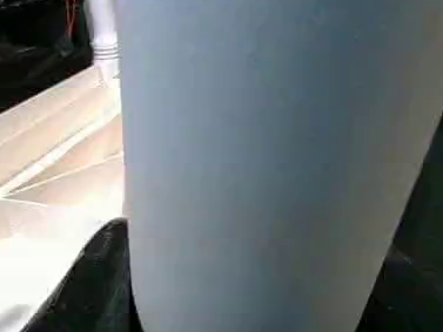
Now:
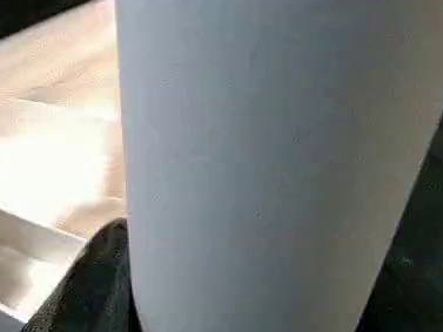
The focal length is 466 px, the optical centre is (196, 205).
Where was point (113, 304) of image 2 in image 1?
on the gripper
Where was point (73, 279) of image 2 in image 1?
on the gripper
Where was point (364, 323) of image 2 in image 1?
on the gripper
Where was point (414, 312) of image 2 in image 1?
on the gripper
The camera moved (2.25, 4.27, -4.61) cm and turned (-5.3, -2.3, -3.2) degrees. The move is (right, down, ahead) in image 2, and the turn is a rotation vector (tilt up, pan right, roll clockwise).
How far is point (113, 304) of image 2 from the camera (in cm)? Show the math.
In image 1: it moves with the camera, so can't triangulate
Depth by eye ≈ 6.6 cm
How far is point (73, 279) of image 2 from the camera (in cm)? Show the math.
In image 1: it moves with the camera, so can't triangulate
Depth by eye ≈ 7.1 cm
